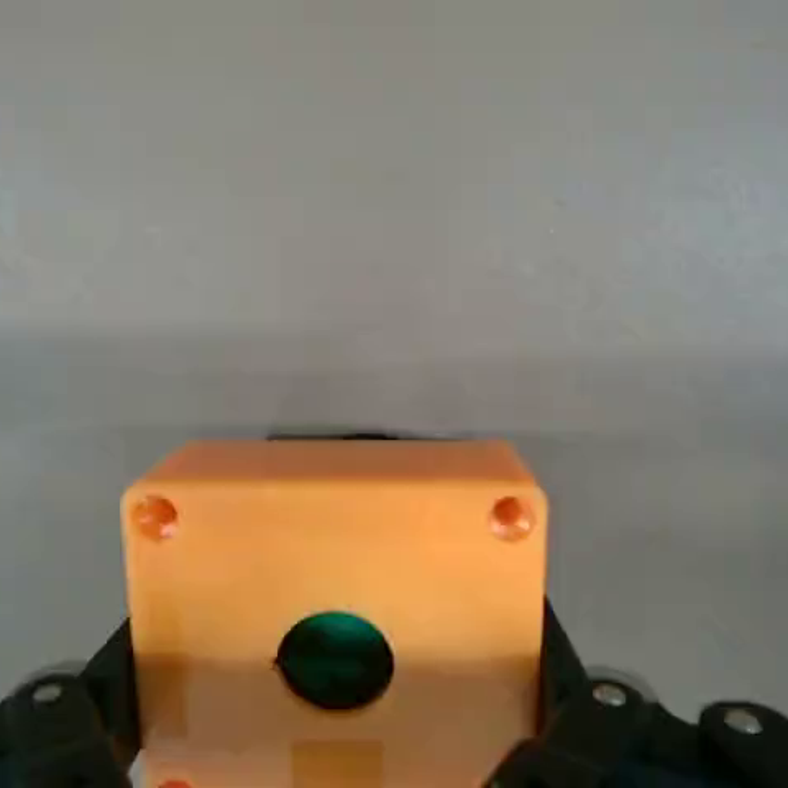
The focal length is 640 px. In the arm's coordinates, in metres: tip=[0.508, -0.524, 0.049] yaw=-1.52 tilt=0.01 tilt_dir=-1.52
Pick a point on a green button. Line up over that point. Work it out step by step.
Green button: at (334, 660)
Where the gripper would land: (351, 609)
Gap right in the image ~ -0.002 m
Gap up in the image ~ 0.005 m (measured parallel to the ground, though from here the point appears below the landing spot)
Image right, in the arm's axes = (cos(yaw), sin(yaw)) = (cos(-1.52), sin(-1.52)) = (0.051, -0.999)
Image up, in the arm's axes = (-sin(yaw), cos(yaw)) = (0.999, 0.051)
Move = gap right * image right + gap up * image up = -0.002 * (0.051, -0.999) + 0.005 * (0.999, 0.051) = (0.005, 0.002) m
Target = tip + move = (0.508, -0.524) + (0.005, 0.002) = (0.513, -0.522) m
Length of the move = sqrt(0.005**2 + 0.002**2) = 0.005 m
Lined up before the move (within 0.02 m)? 0.005 < 0.02, so yes
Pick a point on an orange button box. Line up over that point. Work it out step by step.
Orange button box: at (227, 577)
Where the gripper would land: (351, 609)
Gap right in the image ~ -0.021 m
Gap up in the image ~ 0.023 m
Image right, in the arm's axes = (cos(yaw), sin(yaw)) = (cos(-1.52), sin(-1.52)) = (0.051, -0.999)
Image up, in the arm's axes = (-sin(yaw), cos(yaw)) = (0.999, 0.051)
Move = gap right * image right + gap up * image up = -0.021 * (0.051, -0.999) + 0.023 * (0.999, 0.051) = (0.022, 0.022) m
Target = tip + move = (0.508, -0.524) + (0.022, 0.022) = (0.530, -0.502) m
Length of the move = sqrt(0.022**2 + 0.022**2) = 0.031 m
Lined up before the move (within 0.02 m)? 0.031 >= 0.02, so no
